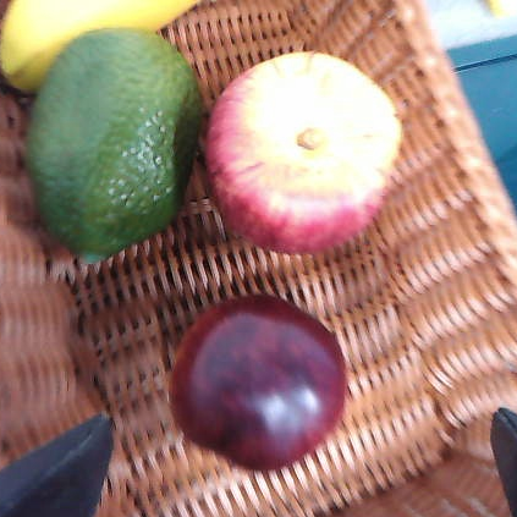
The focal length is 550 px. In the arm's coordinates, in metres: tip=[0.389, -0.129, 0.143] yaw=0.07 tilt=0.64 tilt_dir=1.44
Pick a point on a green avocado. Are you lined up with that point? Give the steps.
Green avocado: pixel (113, 137)
Spot straight below the gripper: (283, 432)
Gap right in the image ≈ -0.057 m
Gap up in the image ≈ 0.095 m
Image right, in the arm's axes = (cos(yaw), sin(yaw)) = (cos(0.07), sin(0.07)) = (0.998, 0.070)
Image up, in the arm's axes = (-sin(yaw), cos(yaw)) = (-0.070, 0.998)
Move = gap right × image right + gap up × image up = -0.057 × (0.998, 0.070) + 0.095 × (-0.070, 0.998) = (-0.064, 0.091) m
New position = tip + move = (0.389, -0.129) + (-0.064, 0.091) = (0.325, -0.038) m
Length of the move = √((-0.064)² + 0.091²) = 0.111 m
Lined up (within 0.02 m)? 0.111 ≥ 0.02, so no
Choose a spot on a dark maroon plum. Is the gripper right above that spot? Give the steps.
Dark maroon plum: pixel (259, 380)
Spot straight below the gripper: (283, 432)
Gap right in the image ≈ -0.008 m
Gap up in the image ≈ 0.015 m
Image right, in the arm's axes = (cos(yaw), sin(yaw)) = (cos(0.07), sin(0.07)) = (0.998, 0.070)
Image up, in the arm's axes = (-sin(yaw), cos(yaw)) = (-0.070, 0.998)
Move = gap right × image right + gap up × image up = -0.008 × (0.998, 0.070) + 0.015 × (-0.070, 0.998) = (-0.009, 0.014) m
New position = tip + move = (0.389, -0.129) + (-0.009, 0.014) = (0.380, -0.115) m
Length of the move = √((-0.009)² + 0.014²) = 0.017 m
Lined up (within 0.02 m)? 0.017 < 0.02, so yes
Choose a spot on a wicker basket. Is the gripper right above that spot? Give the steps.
Wicker basket: pixel (454, 307)
Spot straight below the gripper: (283, 432)
Gap right in the image ≈ 0.072 m
Gap up in the image ≈ 0.049 m
Image right, in the arm's axes = (cos(yaw), sin(yaw)) = (cos(0.07), sin(0.07)) = (0.998, 0.070)
Image up, in the arm's axes = (-sin(yaw), cos(yaw)) = (-0.070, 0.998)
Move = gap right × image right + gap up × image up = 0.072 × (0.998, 0.070) + 0.049 × (-0.070, 0.998) = (0.068, 0.054) m
New position = tip + move = (0.389, -0.129) + (0.068, 0.054) = (0.457, -0.075) m
Length of the move = √(0.068² + 0.054²) = 0.087 m
Lined up (within 0.02 m)? 0.087 ≥ 0.02, so no
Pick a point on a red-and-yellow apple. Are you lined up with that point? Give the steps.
Red-and-yellow apple: pixel (301, 147)
Spot straight below the gripper: (283, 432)
Gap right in the image ≈ 0.004 m
Gap up in the image ≈ 0.091 m
Image right, in the arm's axes = (cos(yaw), sin(yaw)) = (cos(0.07), sin(0.07)) = (0.998, 0.070)
Image up, in the arm's axes = (-sin(yaw), cos(yaw)) = (-0.070, 0.998)
Move = gap right × image right + gap up × image up = 0.004 × (0.998, 0.070) + 0.091 × (-0.070, 0.998) = (-0.002, 0.091) m
New position = tip + move = (0.389, -0.129) + (-0.002, 0.091) = (0.387, -0.038) m
Length of the move = √((-0.002)² + 0.091²) = 0.091 m
Lined up (within 0.02 m)? 0.091 ≥ 0.02, so no
